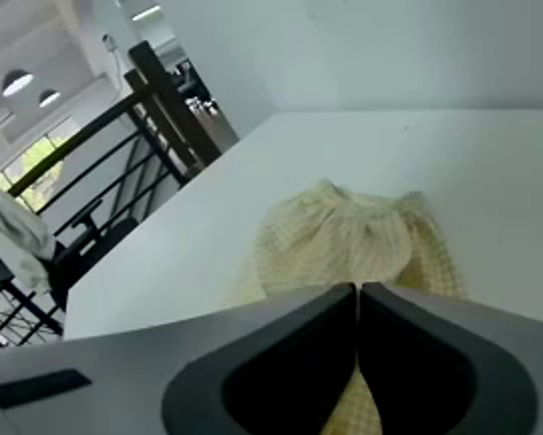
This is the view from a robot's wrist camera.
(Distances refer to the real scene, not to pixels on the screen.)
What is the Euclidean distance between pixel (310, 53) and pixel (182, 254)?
379 millimetres
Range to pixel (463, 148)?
263 millimetres
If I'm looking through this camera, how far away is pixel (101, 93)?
4667 millimetres
